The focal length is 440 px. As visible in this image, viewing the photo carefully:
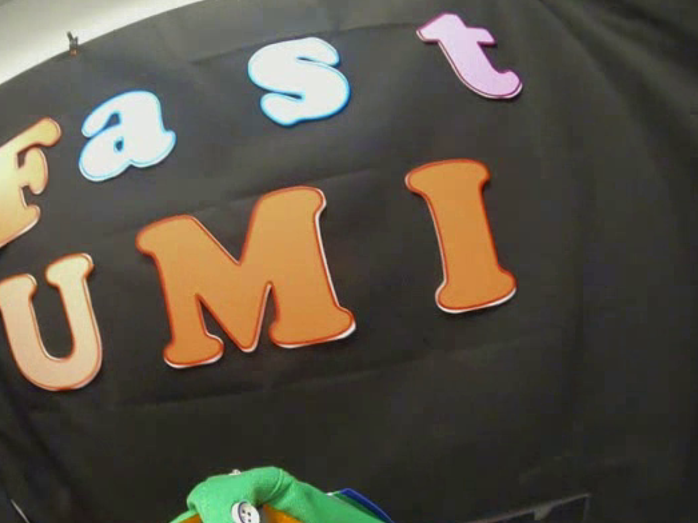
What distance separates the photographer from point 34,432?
2.725 feet

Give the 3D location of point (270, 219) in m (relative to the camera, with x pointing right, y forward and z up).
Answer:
(-0.149, 0.840, 0.095)

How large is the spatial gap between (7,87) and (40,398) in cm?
109.3

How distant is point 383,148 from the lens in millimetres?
861

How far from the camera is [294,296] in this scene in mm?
821

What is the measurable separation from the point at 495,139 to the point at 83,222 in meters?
0.93

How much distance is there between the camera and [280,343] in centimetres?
81.1

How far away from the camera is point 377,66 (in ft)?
2.95

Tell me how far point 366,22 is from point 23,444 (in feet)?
5.05

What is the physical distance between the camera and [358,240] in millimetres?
833

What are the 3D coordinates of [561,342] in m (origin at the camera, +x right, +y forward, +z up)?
(0.441, 0.807, -0.160)

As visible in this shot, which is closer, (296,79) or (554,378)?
(554,378)

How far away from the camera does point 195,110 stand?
0.90m

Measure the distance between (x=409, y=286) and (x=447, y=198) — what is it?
212mm

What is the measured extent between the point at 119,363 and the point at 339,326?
0.48 meters

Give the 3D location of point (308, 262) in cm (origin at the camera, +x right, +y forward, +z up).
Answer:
(-7.5, 82.8, -0.1)

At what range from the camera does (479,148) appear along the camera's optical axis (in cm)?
86.0

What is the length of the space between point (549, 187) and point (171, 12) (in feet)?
3.48

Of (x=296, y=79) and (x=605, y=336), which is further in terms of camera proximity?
(x=296, y=79)

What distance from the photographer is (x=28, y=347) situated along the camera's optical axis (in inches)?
32.71
